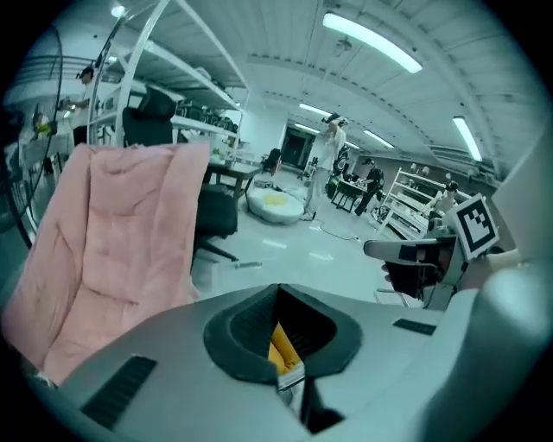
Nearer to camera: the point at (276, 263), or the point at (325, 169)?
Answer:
the point at (276, 263)
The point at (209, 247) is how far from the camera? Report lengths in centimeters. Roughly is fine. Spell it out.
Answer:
ninety-three centimetres
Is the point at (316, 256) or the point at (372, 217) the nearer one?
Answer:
the point at (316, 256)
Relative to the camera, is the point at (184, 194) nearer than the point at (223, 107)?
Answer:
yep
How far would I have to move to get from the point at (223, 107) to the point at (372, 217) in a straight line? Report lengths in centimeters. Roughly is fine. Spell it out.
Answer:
five hundred eleven centimetres
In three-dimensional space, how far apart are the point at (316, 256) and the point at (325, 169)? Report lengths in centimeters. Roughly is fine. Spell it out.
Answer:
one hundred twenty-six centimetres
